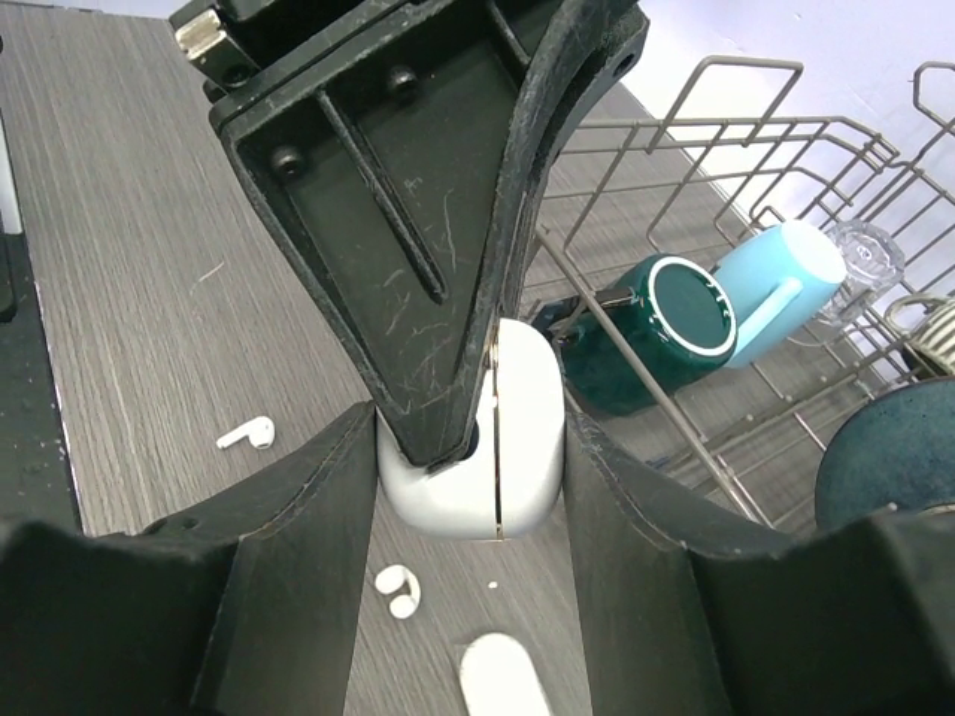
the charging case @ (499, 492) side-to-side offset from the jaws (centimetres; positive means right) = 0.7
